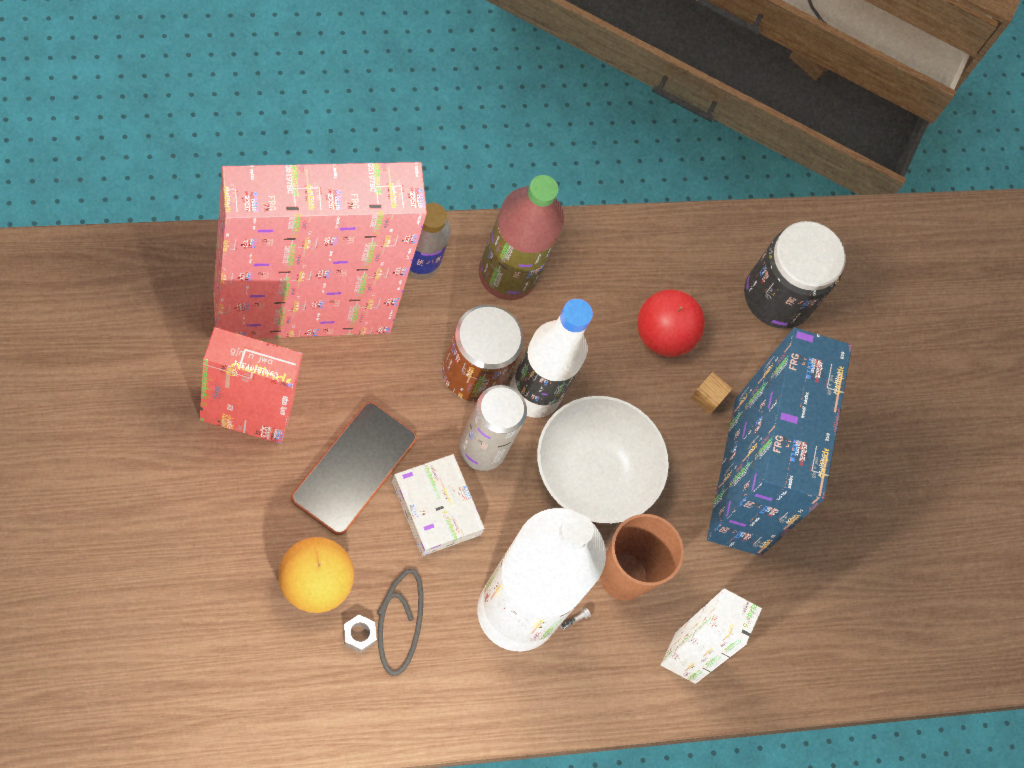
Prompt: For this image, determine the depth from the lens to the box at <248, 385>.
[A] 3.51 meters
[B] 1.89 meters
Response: [B] 1.89 meters

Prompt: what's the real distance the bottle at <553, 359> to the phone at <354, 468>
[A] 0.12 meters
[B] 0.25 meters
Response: [B] 0.25 meters

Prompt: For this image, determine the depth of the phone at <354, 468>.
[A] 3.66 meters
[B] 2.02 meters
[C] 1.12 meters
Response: [B] 2.02 meters

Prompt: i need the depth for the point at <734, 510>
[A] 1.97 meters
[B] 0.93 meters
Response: [A] 1.97 meters

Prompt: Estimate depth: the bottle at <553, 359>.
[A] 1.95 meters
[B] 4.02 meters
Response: [A] 1.95 meters

